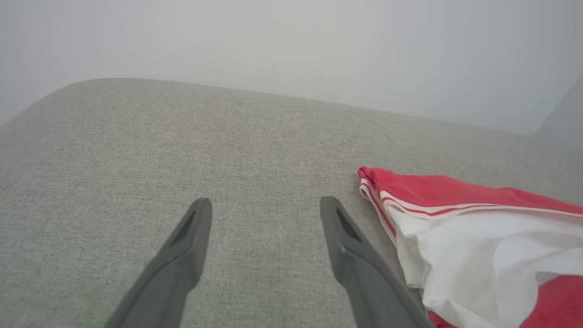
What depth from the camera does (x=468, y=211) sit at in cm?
19.6

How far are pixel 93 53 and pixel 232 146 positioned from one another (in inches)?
16.87

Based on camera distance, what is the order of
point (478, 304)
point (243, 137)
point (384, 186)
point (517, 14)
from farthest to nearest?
point (517, 14), point (243, 137), point (384, 186), point (478, 304)

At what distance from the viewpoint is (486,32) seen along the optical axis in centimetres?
55.3

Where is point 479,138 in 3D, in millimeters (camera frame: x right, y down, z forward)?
(257, -36, 388)

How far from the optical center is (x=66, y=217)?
0.619 feet

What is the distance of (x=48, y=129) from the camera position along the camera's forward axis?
269mm

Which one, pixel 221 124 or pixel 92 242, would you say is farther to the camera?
pixel 221 124

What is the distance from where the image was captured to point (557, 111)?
67.1cm

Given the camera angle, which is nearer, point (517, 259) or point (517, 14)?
point (517, 259)

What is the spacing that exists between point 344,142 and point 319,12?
319mm

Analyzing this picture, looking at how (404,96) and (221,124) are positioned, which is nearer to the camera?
(221,124)

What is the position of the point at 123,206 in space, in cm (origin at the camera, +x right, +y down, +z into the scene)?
(-13.2, 3.3, 20.3)

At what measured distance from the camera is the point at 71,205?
0.648ft

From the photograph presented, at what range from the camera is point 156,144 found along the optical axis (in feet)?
0.876

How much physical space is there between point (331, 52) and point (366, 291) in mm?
549

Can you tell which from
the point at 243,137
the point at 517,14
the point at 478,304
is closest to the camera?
the point at 478,304

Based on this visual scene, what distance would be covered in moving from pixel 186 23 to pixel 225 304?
1.646 feet

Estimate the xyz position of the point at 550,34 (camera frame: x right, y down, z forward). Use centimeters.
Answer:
(52.6, -26.3, 56.0)

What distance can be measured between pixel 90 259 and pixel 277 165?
16.5 cm

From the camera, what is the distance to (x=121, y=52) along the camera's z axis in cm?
49.8

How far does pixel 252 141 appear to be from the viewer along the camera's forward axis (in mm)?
293

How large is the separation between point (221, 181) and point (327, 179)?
0.098 metres
